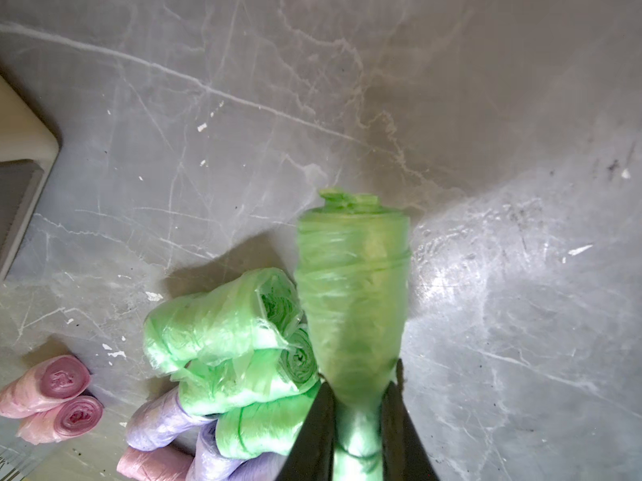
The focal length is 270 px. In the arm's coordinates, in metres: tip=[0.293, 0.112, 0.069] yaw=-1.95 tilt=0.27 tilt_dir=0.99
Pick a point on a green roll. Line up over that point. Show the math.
Green roll: pixel (224, 323)
Where the gripper would land: (353, 396)
Error right in the picture ≈ -0.078 m
Error up in the picture ≈ -0.010 m, ignoring height (the point only appears above the landing spot because of the viewpoint)
Picture right, in the arm's axes = (cos(yaw), sin(yaw)) = (cos(-1.95), sin(-1.95)) = (-0.370, -0.929)
Picture up, in the arm's axes = (-sin(yaw), cos(yaw)) = (0.929, -0.370)
Move = error right × picture right + error up × picture up = -0.078 × (-0.370, -0.929) + (-0.010) × (0.929, -0.370) = (0.020, 0.076) m
Goal = tip + move = (0.293, 0.112) + (0.020, 0.076) = (0.313, 0.188) m
Distance to move = √(0.020² + 0.076²) = 0.079 m
Lined up before the move (within 0.02 m)? 0.079 ≥ 0.02, so no
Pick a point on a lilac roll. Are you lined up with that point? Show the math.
Lilac roll: pixel (160, 419)
Where the gripper would land: (353, 396)
Error right in the picture ≈ -0.167 m
Error up in the picture ≈ -0.122 m
Picture right, in the arm's axes = (cos(yaw), sin(yaw)) = (cos(-1.95), sin(-1.95)) = (-0.370, -0.929)
Picture up, in the arm's axes = (-sin(yaw), cos(yaw)) = (0.929, -0.370)
Move = error right × picture right + error up × picture up = -0.167 × (-0.370, -0.929) + (-0.122) × (0.929, -0.370) = (-0.052, 0.200) m
Goal = tip + move = (0.293, 0.112) + (-0.052, 0.200) = (0.241, 0.312) m
Distance to move = √((-0.052)² + 0.200²) = 0.207 m
Lined up (within 0.02 m)? 0.207 ≥ 0.02, so no
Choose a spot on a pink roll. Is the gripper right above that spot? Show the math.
Pink roll: pixel (56, 379)
Where the gripper would land: (353, 396)
Error right in the picture ≈ -0.300 m
Error up in the picture ≈ -0.130 m, ignoring height (the point only appears above the landing spot because of the viewpoint)
Picture right, in the arm's axes = (cos(yaw), sin(yaw)) = (cos(-1.95), sin(-1.95)) = (-0.370, -0.929)
Picture up, in the arm's axes = (-sin(yaw), cos(yaw)) = (0.929, -0.370)
Move = error right × picture right + error up × picture up = -0.300 × (-0.370, -0.929) + (-0.130) × (0.929, -0.370) = (-0.010, 0.327) m
Goal = tip + move = (0.293, 0.112) + (-0.010, 0.327) = (0.283, 0.439) m
Distance to move = √((-0.010)² + 0.327²) = 0.327 m
Lined up (within 0.02 m)? 0.327 ≥ 0.02, so no
